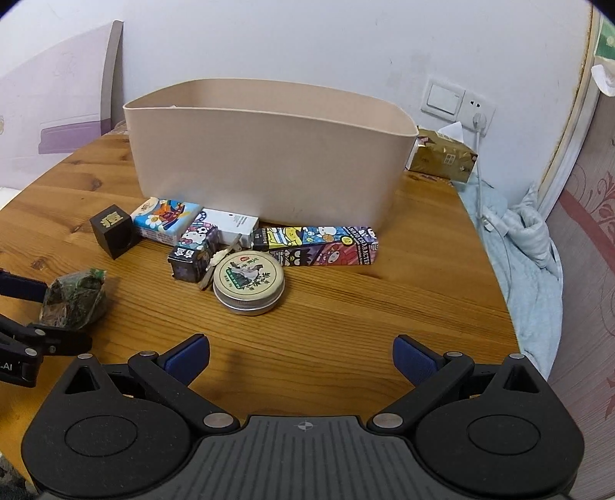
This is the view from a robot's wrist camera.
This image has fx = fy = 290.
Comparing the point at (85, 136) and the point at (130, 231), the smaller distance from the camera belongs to the point at (130, 231).
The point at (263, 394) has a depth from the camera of 16.5 centimetres.
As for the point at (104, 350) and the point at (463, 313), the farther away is the point at (463, 313).
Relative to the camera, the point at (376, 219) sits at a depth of 26.5 centimetres.
